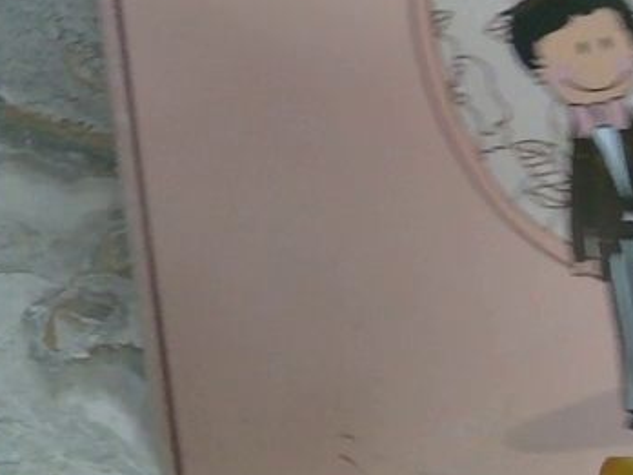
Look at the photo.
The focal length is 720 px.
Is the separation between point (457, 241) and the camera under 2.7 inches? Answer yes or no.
No
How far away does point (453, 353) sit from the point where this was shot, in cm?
Approximately 13.8 centimetres.
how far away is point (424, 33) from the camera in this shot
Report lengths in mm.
Maybe 145 millimetres.
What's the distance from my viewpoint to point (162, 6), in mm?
Close to 131 millimetres.
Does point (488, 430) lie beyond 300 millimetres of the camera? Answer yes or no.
No
